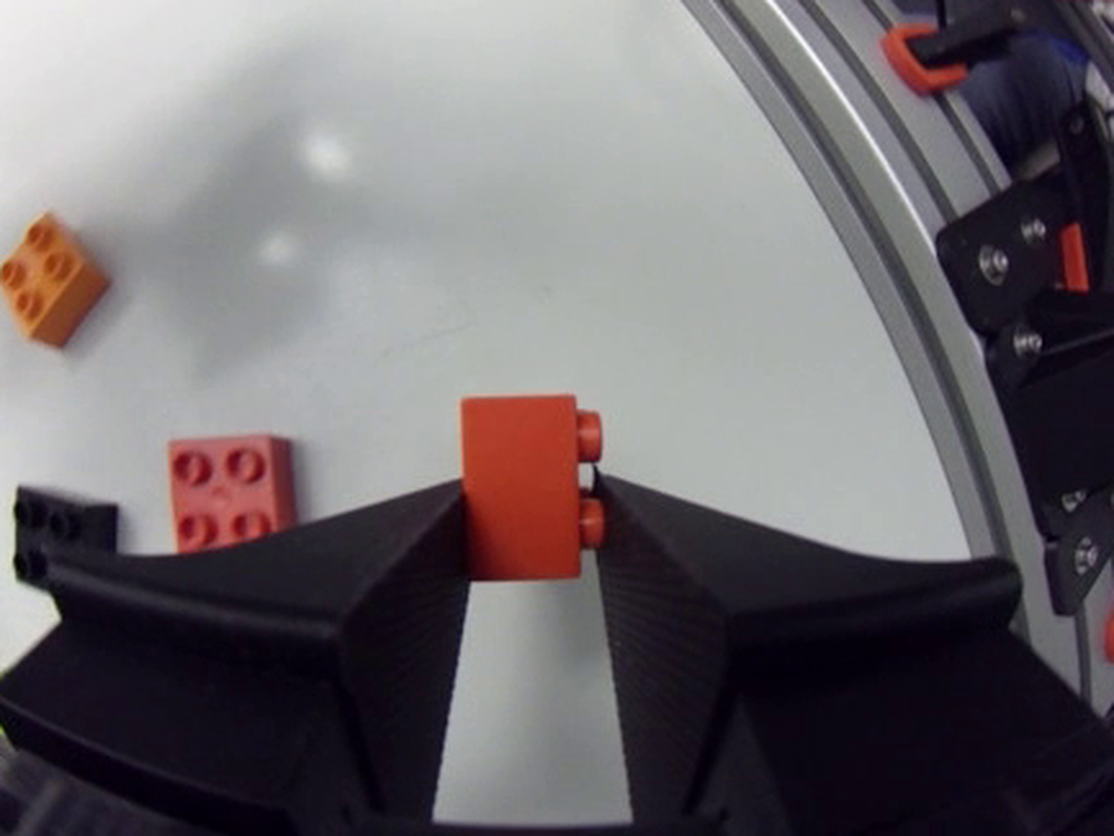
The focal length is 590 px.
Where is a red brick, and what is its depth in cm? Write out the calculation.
Pixel: (523, 487)
Opposite edges: (529, 394), (534, 579)
Apparent span = sqrt((534 - 529)^2 + (579 - 394)^2) = 185 px
Actual span ≈ 3.6 cm
Distance from the camera = focal length * actual span / apparent span = 590 * 3.6 / 185 = 11.5 cm
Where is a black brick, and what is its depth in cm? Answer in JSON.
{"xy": [63, 528], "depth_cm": 12.0}
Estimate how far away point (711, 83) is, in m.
0.206
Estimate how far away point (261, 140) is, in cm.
17.6
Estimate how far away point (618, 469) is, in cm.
16.6
